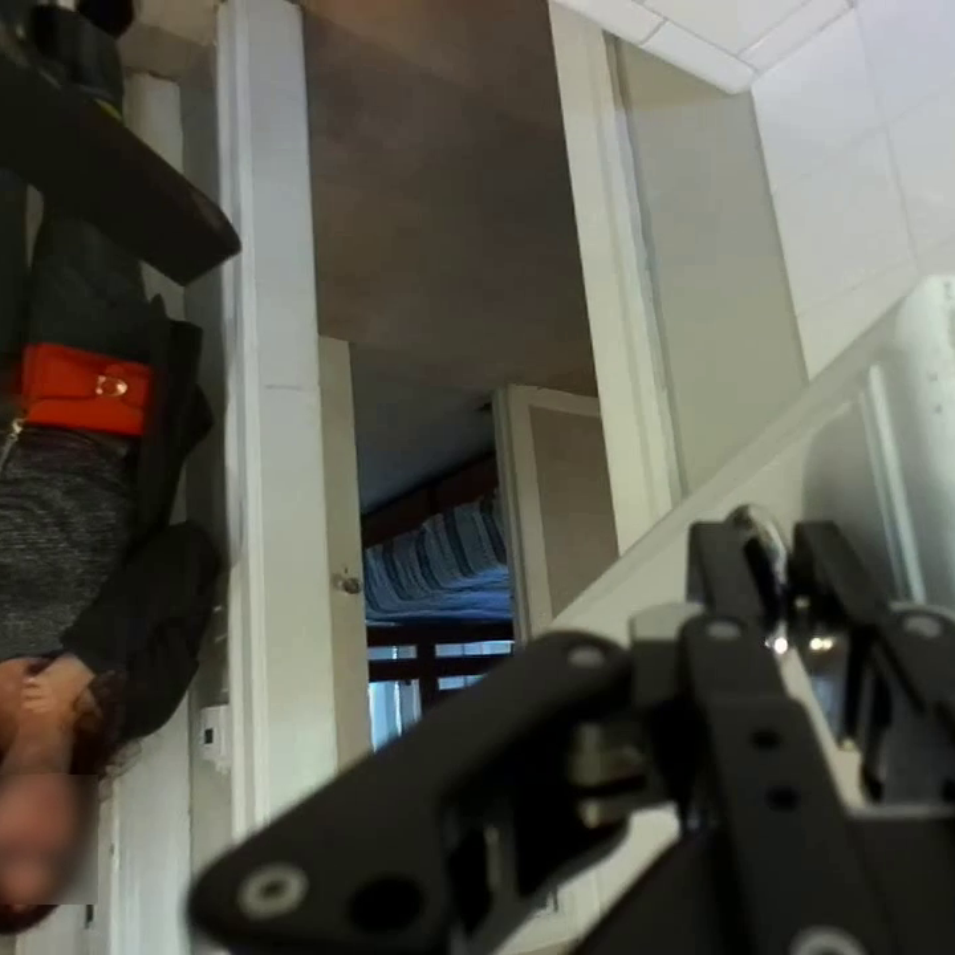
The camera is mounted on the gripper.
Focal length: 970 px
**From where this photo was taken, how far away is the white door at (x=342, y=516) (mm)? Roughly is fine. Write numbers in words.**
three thousand two hundred seventy-nine millimetres

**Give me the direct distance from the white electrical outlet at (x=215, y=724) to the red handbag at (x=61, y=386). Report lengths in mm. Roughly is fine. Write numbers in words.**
six hundred seven millimetres

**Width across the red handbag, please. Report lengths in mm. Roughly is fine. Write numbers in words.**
one hundred twenty-one millimetres

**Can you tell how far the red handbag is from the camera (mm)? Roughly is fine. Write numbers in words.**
one thousand four hundred ninety-five millimetres

